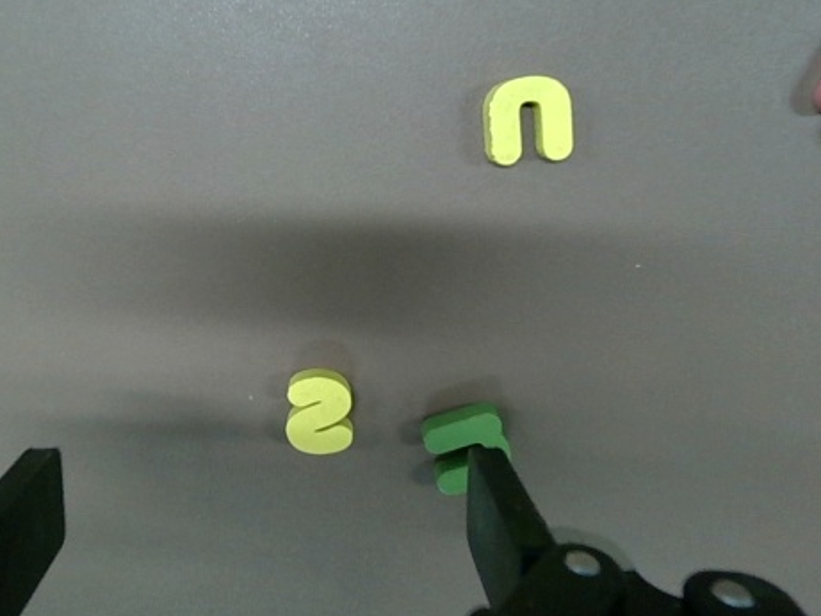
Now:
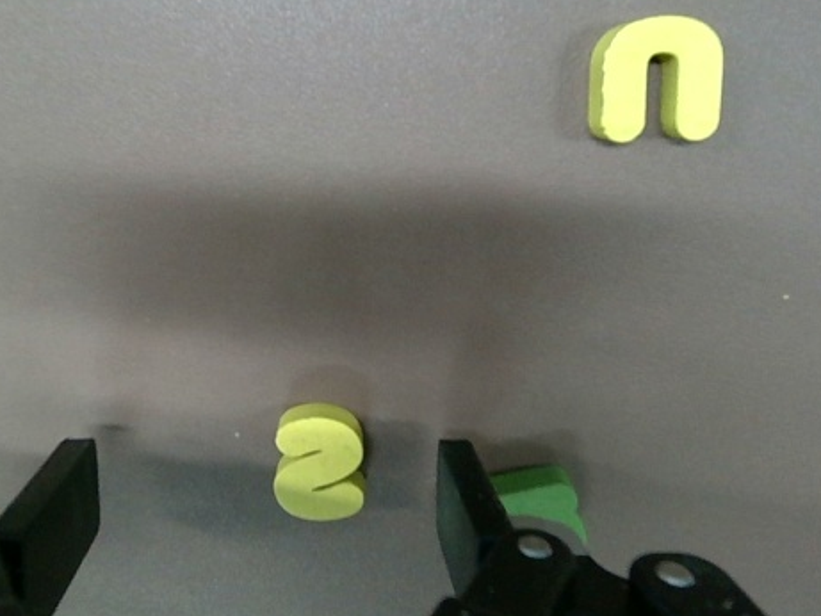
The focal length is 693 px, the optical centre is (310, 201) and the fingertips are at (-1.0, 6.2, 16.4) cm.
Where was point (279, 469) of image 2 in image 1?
[290, 416]
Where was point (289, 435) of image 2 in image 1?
[297, 391]
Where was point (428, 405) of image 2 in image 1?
[395, 364]
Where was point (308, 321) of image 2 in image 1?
[304, 308]
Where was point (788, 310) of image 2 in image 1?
[641, 276]
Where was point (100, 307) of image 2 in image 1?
[145, 309]
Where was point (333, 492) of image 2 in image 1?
[330, 432]
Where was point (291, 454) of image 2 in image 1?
[299, 405]
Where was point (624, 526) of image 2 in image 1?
[539, 443]
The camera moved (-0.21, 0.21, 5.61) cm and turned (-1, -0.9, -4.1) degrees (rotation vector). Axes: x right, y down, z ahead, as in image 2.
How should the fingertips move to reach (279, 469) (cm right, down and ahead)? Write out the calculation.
In image 1: (290, 416)
Lens distortion: small
Without the rotation = (290, 416) rotated by (1, 0.9, 4.1) degrees = (286, 401)
Parallax in y = 401 − 469 = -68 px
Pixels from centre = 401 − 201 = 200 px
Depth = (focal length × move down − pixels from centre × move ahead) ÷ parallax = (693 × 0.21 − 200 × 5.61) ÷ (-68) = (145.53 − 1122) ÷ (-68) = -976.47 ÷ (-68) = 14.4 cm
Right of the camera = (x − centre x) × depth ÷ focal length = (279 − 310) × 14.4 ÷ 693 = -0.6 cm
Down from the camera = (y − centre y) × depth ÷ focal length = (469 − 201) × 14.4 ÷ 693 = 5.6 cm
From the fingertips = (right, down, depth) − fingertips = (-0.6, 5.6, 14.4) − (-1.0, 6.2, 16.4) = (0.4, -0.6, -2.0) cm
Would closing now pinch that exact spot? yes
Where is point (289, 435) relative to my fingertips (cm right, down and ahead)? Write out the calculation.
In image 1: (297, 391)
Lens distortion: small
Without the rotation = (297, 391) rotated by (1, 0.9, 4.1) degrees = (295, 377)
Parallax in y = 377 − 435 = -58 px
Pixels from centre = 377 − 201 = 176 px
Depth = (focal length × move down − pixels from centre × move ahead) ÷ parallax = (693 × 0.21 − 176 × 5.61) ÷ (-58) = (145.53 − 987.36) ÷ (-58) = -841.83 ÷ (-58) = 14.5 cm
Right of the camera = (x − centre x) × depth ÷ focal length = (289 − 310) × 14.5 ÷ 693 = -0.4 cm
Down from the camera = (y − centre y) × depth ÷ focal length = (435 − 201) × 14.5 ÷ 693 = 4.9 cm
From the fingertips = (right, down, depth) − fingertips = (-0.4, 4.9, 14.5) − (-1.0, 6.2, 16.4) = (0.6, -1.3, -1.9) cm
Would closing now pinch that exact spot? maybe
